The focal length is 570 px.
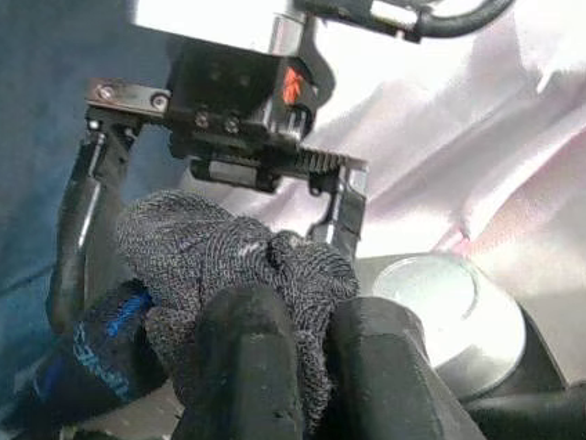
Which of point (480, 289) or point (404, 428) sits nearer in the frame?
point (404, 428)

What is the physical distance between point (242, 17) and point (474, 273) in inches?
8.80

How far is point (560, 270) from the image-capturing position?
0.45 meters

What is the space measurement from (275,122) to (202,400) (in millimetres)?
118

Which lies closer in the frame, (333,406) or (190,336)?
(333,406)

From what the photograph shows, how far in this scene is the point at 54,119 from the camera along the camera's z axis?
29.1cm

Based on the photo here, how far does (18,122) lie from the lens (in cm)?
27.2

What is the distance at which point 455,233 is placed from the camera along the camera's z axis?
0.44m

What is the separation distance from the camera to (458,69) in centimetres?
40.5

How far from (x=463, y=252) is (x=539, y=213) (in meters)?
0.06

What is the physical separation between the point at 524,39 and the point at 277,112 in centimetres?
27.4

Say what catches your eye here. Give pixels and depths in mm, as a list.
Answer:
- bunched dark grey sock (224, 256): 106 mm

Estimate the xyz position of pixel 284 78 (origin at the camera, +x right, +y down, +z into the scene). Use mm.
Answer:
(-3, -41, 168)

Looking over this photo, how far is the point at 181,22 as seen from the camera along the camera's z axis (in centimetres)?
12.5

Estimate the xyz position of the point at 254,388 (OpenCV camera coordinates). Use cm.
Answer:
(-0.4, 1.9, 6.2)

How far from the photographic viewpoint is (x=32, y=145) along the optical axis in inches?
11.46

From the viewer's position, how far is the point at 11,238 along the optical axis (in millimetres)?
328

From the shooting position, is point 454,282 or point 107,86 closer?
point 107,86
